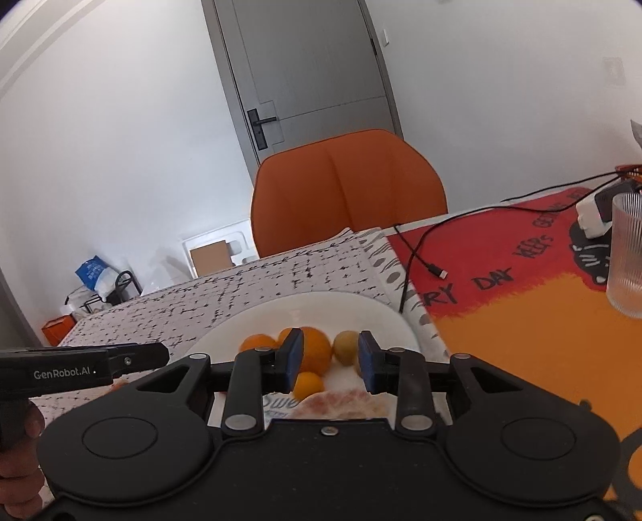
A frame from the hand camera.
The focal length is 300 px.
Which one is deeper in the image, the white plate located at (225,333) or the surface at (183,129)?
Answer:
The surface at (183,129)
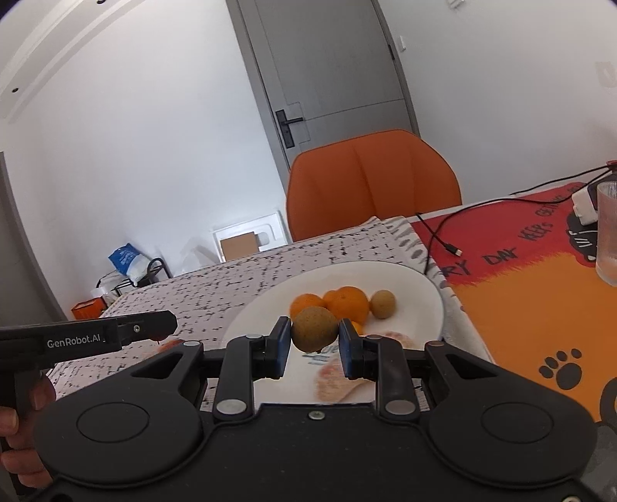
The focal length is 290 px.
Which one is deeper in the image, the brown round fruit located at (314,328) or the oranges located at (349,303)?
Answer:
The oranges
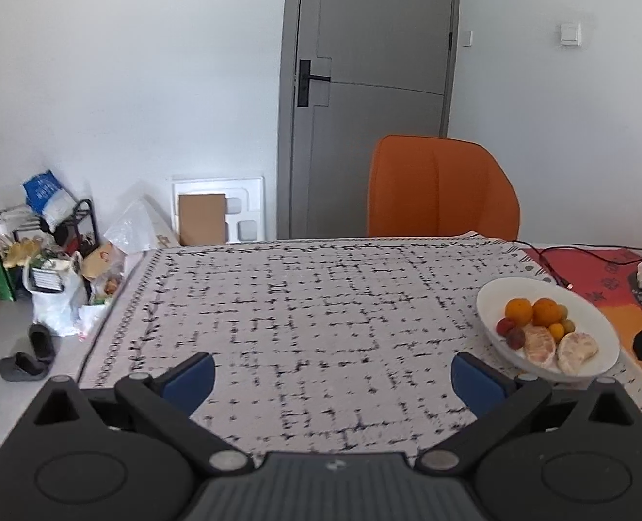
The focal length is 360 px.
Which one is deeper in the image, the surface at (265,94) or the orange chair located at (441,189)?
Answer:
The surface at (265,94)
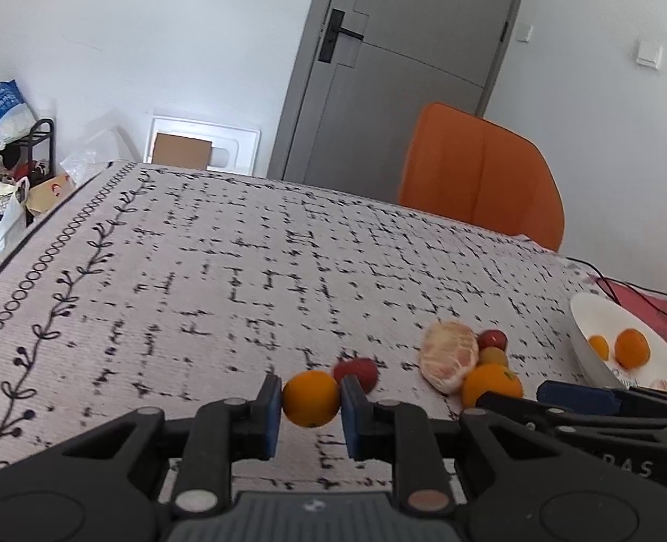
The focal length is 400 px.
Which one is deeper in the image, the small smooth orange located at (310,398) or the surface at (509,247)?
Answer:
The surface at (509,247)
